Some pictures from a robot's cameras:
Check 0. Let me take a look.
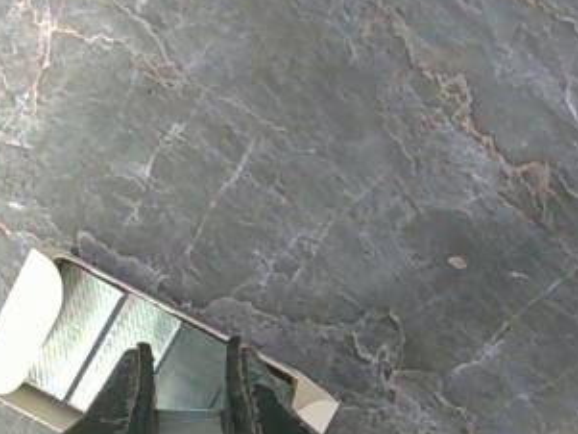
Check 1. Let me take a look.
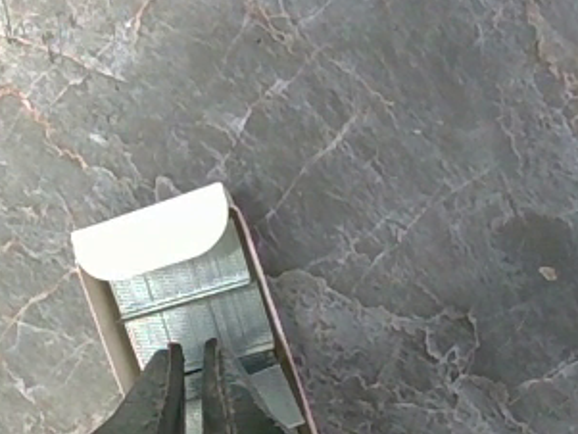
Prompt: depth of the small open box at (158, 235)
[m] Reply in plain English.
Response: The small open box at (158, 235) sits about 0.148m away.

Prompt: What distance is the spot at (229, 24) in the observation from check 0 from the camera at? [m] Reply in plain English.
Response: Maybe 0.167m.

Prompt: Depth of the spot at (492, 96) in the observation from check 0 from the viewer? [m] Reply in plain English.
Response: 0.170m from the camera.

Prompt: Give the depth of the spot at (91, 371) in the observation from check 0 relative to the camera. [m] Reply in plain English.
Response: About 0.159m from the camera.

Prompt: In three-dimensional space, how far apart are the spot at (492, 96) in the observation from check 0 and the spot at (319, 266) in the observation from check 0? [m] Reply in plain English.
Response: My estimate is 0.047m.

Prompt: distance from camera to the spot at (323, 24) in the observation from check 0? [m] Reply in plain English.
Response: The camera is 0.168m from the spot at (323, 24) in the observation from check 0.

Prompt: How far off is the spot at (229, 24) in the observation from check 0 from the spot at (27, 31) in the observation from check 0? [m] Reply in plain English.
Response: I'd say 0.041m.

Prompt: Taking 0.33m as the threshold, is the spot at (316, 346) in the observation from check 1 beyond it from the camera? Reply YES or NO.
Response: NO

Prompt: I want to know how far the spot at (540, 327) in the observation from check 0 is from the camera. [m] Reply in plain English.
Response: It's 0.174m away.

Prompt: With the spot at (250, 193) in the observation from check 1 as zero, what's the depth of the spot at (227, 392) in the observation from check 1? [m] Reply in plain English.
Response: Approximately -0.048m.

